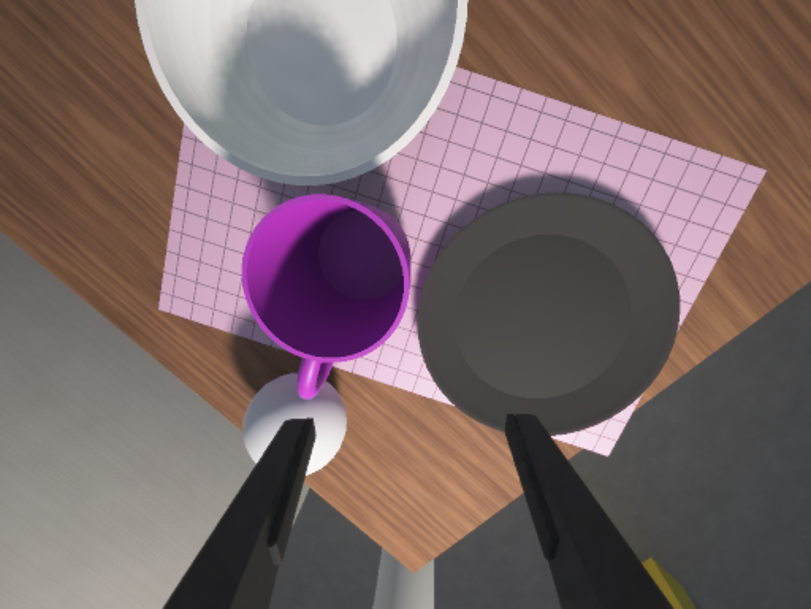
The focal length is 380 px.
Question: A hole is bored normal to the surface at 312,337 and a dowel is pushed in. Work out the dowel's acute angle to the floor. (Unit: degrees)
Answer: about 2 degrees

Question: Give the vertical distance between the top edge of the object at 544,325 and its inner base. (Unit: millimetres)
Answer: about 9 mm

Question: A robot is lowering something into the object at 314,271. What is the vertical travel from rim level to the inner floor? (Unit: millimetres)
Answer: about 89 mm

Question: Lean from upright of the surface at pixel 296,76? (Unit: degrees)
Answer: about 90 degrees

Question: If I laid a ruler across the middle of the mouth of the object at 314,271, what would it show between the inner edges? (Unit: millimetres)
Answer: about 70 mm

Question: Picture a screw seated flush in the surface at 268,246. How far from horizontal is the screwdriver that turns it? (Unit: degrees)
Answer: about 2 degrees

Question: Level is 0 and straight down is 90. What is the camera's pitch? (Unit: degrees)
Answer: about 74 degrees

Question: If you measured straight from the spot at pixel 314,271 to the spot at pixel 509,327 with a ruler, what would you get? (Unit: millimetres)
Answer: about 136 mm

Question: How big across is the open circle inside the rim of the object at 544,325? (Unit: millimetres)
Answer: about 163 mm

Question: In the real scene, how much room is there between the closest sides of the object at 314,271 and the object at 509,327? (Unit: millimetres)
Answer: about 12 mm

